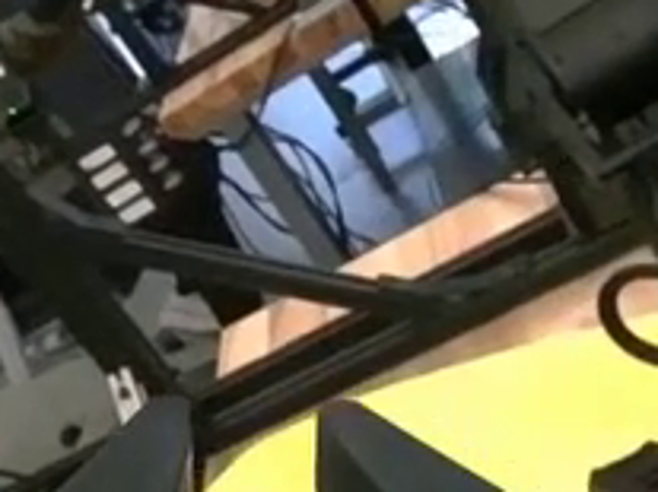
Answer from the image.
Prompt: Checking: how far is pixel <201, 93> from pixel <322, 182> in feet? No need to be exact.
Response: about 1 foot

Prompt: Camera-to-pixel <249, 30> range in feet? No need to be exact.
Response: about 6 feet

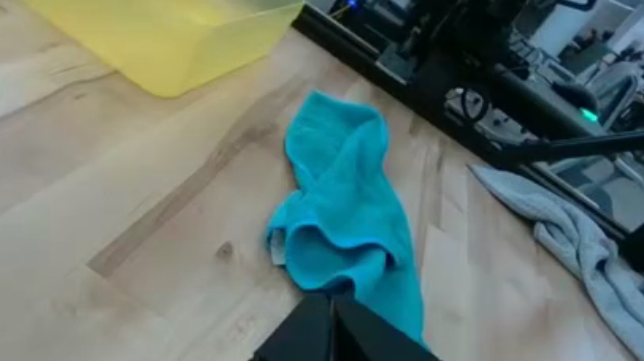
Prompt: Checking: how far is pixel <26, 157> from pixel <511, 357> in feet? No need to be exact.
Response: about 1 foot

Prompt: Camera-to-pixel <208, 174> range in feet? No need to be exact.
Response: about 1 foot

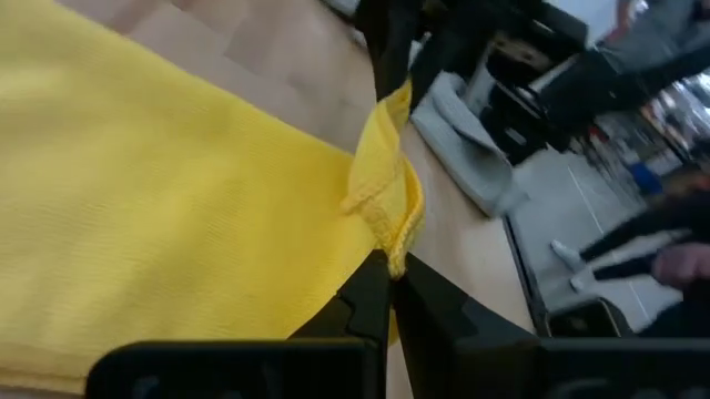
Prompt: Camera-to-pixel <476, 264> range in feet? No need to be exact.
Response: about 1 foot

